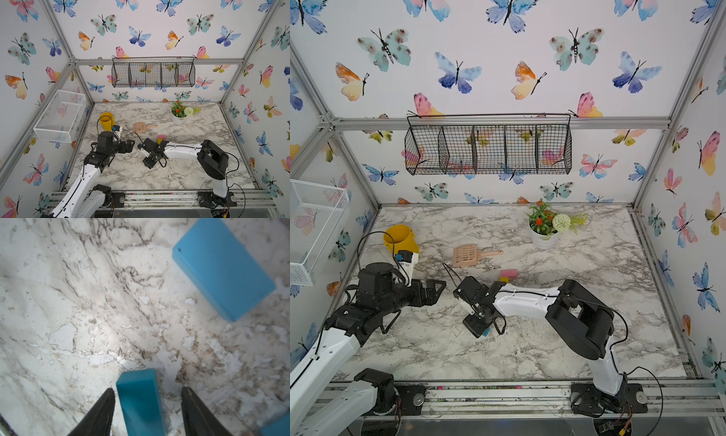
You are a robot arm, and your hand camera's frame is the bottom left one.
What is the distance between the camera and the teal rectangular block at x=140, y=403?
About 9.1 cm.
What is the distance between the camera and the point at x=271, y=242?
About 7.8 cm.
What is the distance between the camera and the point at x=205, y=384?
About 9.7 cm.
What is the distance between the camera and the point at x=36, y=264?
About 10.4 cm.
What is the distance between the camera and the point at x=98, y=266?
About 9.6 cm.
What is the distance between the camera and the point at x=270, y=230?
About 7.7 cm.
